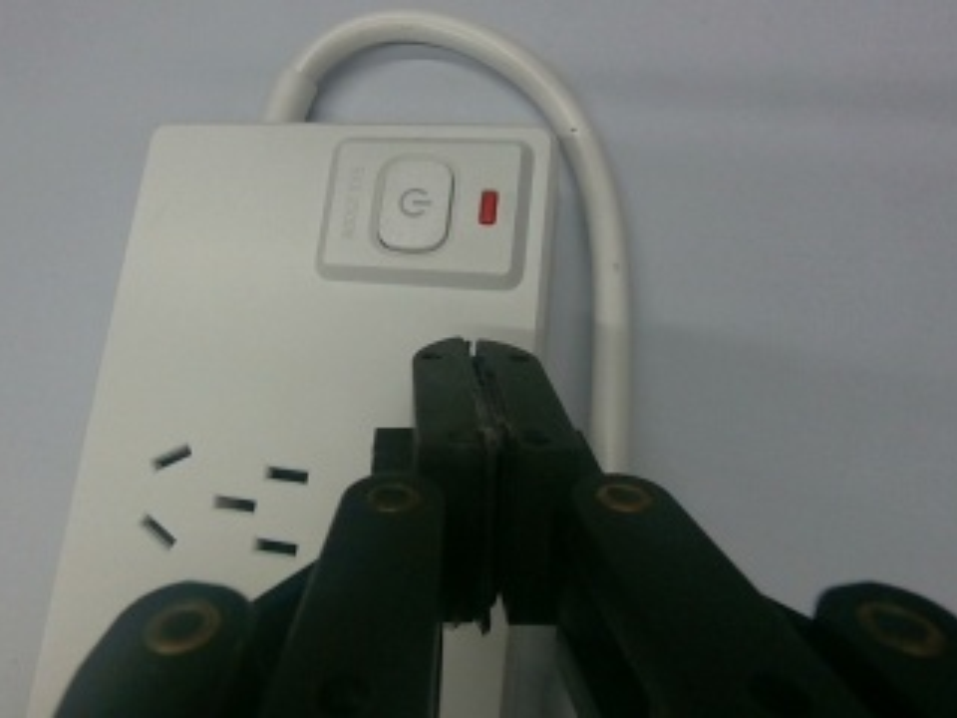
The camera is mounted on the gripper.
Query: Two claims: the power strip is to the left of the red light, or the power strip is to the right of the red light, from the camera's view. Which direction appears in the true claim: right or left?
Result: left
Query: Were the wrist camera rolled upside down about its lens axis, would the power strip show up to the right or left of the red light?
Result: right
